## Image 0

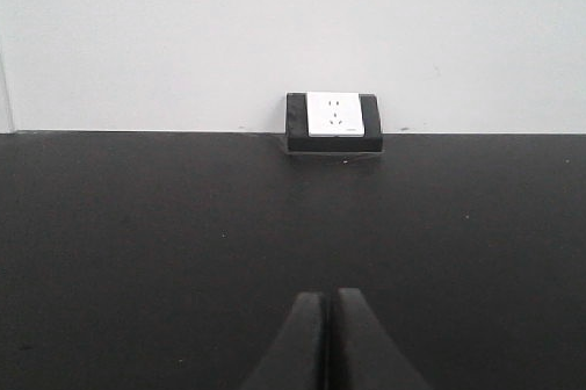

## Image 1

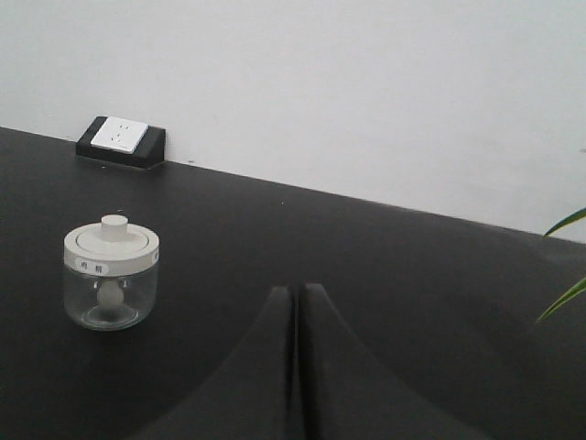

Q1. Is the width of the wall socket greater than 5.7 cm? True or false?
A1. True

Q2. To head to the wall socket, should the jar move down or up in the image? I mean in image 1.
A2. up

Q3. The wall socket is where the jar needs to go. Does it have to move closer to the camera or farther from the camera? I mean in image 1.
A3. farther

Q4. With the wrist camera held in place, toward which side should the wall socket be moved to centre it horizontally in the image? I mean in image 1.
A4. right

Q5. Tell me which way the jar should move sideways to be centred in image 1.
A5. right

